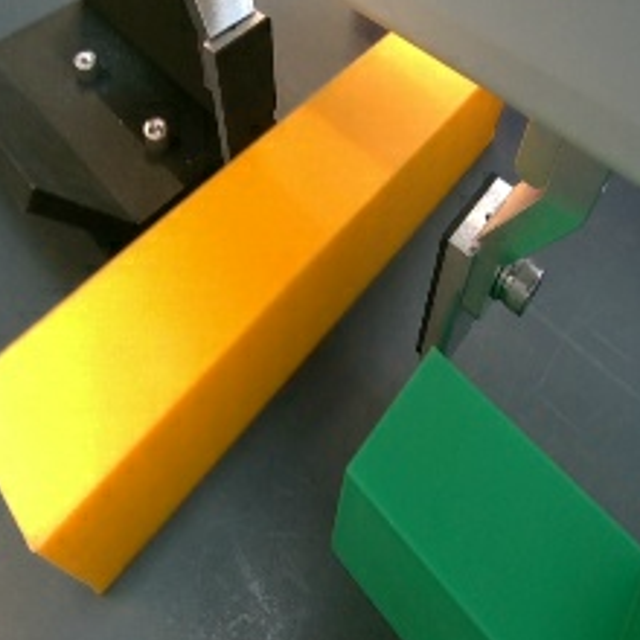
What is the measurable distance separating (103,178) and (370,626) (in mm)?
150

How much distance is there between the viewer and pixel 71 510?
9.0 cm

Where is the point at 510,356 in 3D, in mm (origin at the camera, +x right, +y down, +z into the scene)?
(65, 9, 155)

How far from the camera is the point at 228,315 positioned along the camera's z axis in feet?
0.37

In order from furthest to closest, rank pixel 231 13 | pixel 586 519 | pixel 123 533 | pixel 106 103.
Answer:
pixel 106 103 → pixel 231 13 → pixel 123 533 → pixel 586 519

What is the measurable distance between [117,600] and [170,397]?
48 mm

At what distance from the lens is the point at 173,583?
4.67 inches

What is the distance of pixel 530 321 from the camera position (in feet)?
0.53

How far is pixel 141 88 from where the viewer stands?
198mm

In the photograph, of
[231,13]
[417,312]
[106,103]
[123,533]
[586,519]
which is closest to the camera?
[586,519]

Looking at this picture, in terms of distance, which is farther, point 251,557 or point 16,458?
point 251,557

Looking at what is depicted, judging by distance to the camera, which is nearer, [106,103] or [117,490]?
[117,490]

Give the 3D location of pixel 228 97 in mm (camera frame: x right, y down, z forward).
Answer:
(-29, -53, 144)

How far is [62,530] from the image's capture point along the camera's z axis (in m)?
0.09

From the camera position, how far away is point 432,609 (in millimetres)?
89

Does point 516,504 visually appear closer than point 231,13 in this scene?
Yes

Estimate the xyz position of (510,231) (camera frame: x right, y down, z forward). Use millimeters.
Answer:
(39, -14, 94)

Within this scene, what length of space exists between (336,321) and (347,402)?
2.3cm

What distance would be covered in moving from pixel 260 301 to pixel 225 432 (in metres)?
0.03

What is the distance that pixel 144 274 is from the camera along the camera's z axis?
11.6 centimetres

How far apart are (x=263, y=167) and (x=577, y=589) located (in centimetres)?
10.9

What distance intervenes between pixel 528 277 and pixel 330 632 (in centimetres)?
8.2

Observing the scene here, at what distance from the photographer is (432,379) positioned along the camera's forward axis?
0.10 metres
